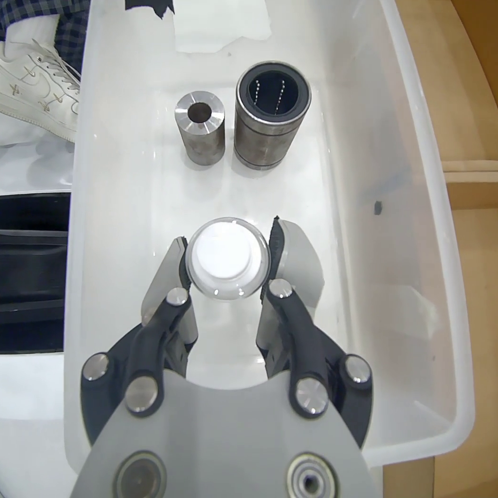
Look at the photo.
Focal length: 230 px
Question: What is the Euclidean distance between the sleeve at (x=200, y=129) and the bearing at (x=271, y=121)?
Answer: 5.4 cm

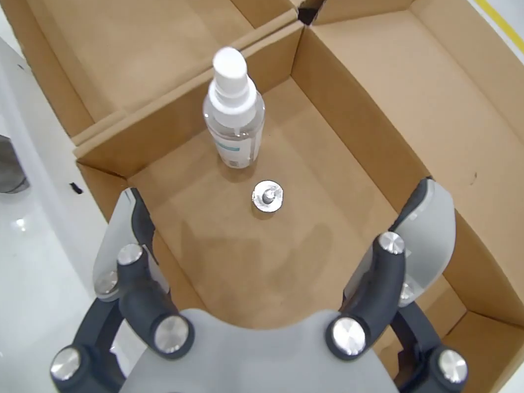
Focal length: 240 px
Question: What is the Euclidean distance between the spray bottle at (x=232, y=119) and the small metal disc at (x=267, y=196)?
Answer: 7.5 cm

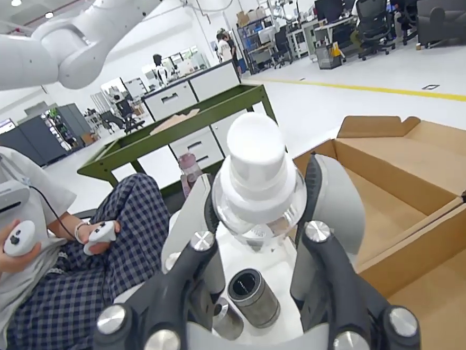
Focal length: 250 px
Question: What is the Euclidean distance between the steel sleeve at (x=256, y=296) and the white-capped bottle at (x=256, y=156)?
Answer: 28.7 cm

